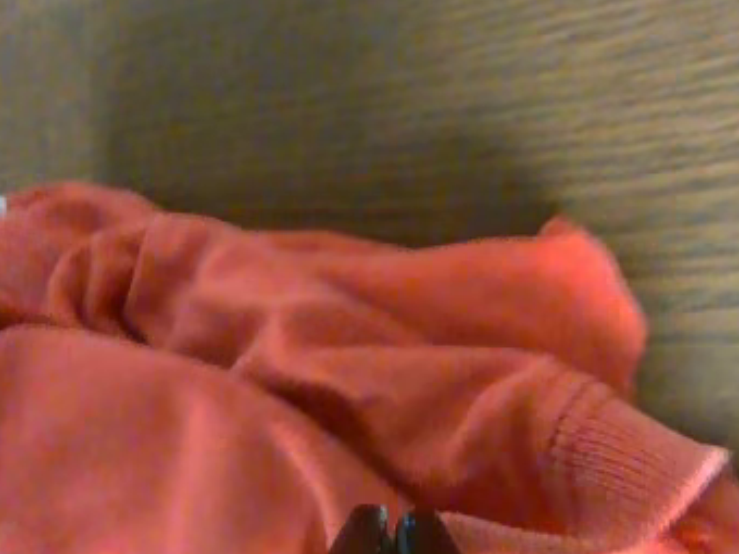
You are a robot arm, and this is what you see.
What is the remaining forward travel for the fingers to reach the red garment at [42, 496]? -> 0.013 meters
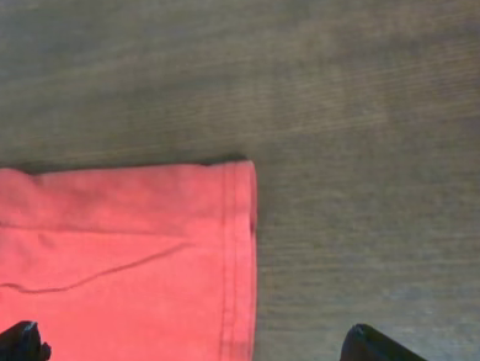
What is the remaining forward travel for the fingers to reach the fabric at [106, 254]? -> 0.123 meters
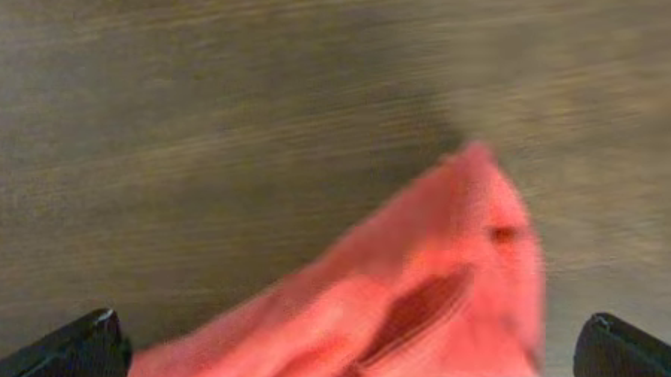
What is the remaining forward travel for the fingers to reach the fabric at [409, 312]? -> 0.059 meters
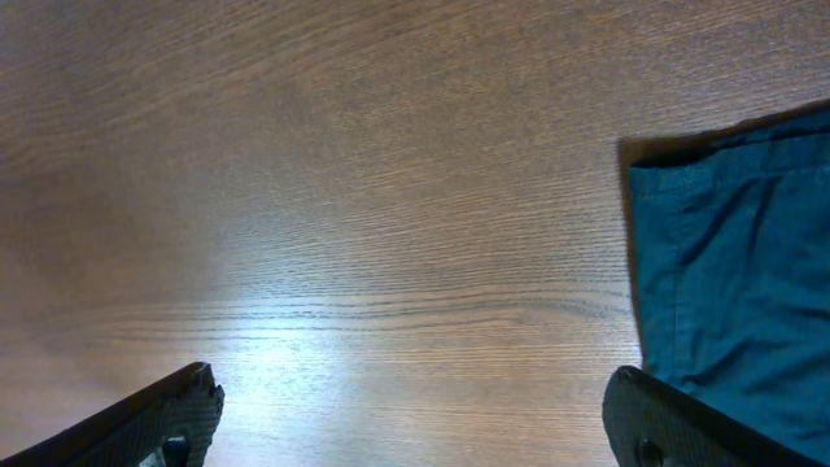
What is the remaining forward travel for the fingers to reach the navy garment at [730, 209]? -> 0.105 meters
